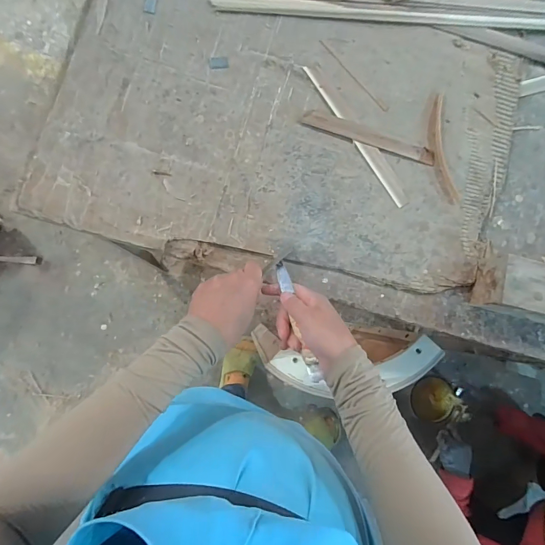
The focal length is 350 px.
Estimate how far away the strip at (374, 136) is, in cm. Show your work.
Edge pixels: (303, 115), (433, 157)
Physical size ≈ 19.2 cm
Size in the image = sqrt((433 - 303)^2 + (157 - 115)^2) = 137 px
Depth = focal length * physical size / size in the image = 350 * 19.2 / 137 = 49.1 cm
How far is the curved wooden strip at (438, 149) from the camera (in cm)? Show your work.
Edge pixels: (435, 95), (452, 203)
Physical size ≈ 15.8 cm
Size in the image = sqrt((452 - 435)^2 + (203 - 95)^2) = 109 px
Depth = focal length * physical size / size in the image = 350 * 15.8 / 109 = 50.7 cm
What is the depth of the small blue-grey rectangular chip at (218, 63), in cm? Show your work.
Edge pixels: (208, 63), (228, 62)
Physical size ≈ 2.7 cm
Size in the image = sqrt((228 - 208)^2 + (63 - 62)^2) = 20 px
Depth = focal length * physical size / size in the image = 350 * 2.7 / 20 = 47.3 cm
